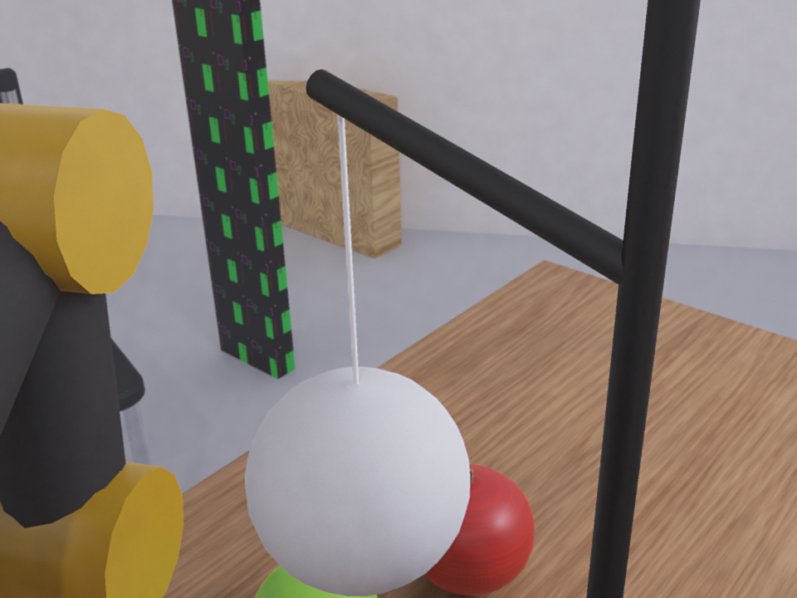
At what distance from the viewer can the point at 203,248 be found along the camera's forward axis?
2832 mm

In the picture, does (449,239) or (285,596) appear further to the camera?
(449,239)

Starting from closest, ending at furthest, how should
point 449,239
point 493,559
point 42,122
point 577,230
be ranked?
point 577,230 < point 42,122 < point 493,559 < point 449,239

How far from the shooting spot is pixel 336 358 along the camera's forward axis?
2256mm

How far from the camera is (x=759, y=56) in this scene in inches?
97.48

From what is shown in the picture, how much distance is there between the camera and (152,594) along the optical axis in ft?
1.343

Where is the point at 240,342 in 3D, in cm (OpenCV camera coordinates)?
(-38.6, 10.6, 222.0)

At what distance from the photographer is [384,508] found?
240 millimetres

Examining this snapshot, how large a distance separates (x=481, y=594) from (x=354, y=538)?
0.357 meters

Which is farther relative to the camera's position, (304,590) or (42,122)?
(304,590)

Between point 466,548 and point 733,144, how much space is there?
2.325m

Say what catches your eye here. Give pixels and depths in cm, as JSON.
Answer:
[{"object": "ball", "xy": [357, 482], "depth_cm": 23.9}]

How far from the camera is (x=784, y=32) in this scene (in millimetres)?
2435

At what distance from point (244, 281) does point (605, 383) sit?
1.421m

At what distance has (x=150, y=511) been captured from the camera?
15.76 inches

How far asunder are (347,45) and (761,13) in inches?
45.05

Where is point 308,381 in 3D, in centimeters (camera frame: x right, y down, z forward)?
(-2.6, 2.4, 26.6)

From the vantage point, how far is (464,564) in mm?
550
